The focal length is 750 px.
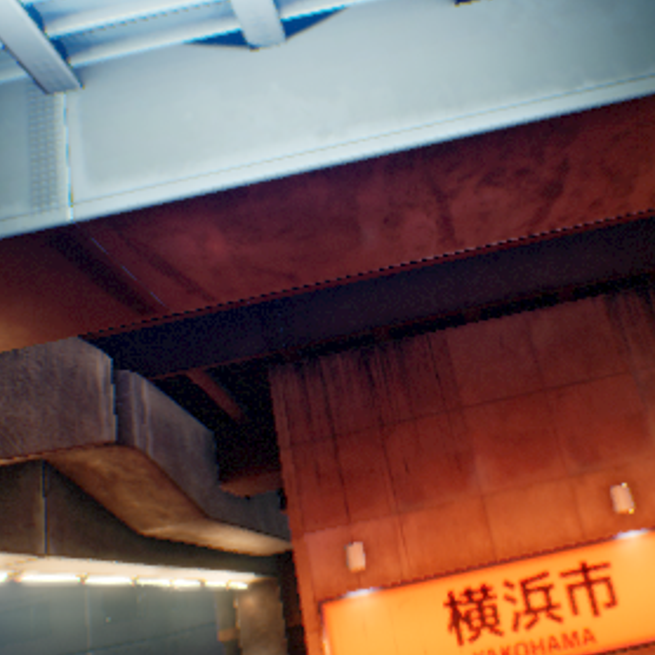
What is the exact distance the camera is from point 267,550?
23357 mm

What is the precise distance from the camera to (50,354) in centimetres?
1080

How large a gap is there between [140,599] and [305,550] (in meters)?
30.7

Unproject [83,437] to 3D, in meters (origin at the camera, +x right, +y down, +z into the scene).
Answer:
(-3.38, 1.57, 11.17)

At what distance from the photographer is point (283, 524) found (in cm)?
2176

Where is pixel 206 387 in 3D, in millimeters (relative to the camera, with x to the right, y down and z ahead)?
(-2279, 1190, 15112)

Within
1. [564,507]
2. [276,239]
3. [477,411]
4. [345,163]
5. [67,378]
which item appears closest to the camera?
[345,163]

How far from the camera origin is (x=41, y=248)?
655cm

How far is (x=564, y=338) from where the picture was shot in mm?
12890

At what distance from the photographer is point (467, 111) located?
19.4ft

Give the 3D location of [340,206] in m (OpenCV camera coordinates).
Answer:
(0.15, -1.05, 6.59)

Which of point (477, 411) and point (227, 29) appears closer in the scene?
point (227, 29)

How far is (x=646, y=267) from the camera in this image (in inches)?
516

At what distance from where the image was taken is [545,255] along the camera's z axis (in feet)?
44.4

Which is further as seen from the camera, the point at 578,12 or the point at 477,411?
the point at 477,411

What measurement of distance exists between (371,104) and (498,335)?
778 centimetres

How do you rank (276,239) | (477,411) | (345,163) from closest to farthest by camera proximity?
1. (345,163)
2. (276,239)
3. (477,411)

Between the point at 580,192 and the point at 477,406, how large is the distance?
252 inches

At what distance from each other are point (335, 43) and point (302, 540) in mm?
8623

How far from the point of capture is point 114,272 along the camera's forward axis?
280 inches

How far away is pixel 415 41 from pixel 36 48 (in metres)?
2.97

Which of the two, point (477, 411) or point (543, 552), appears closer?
point (543, 552)

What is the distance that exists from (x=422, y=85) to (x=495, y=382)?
771 centimetres
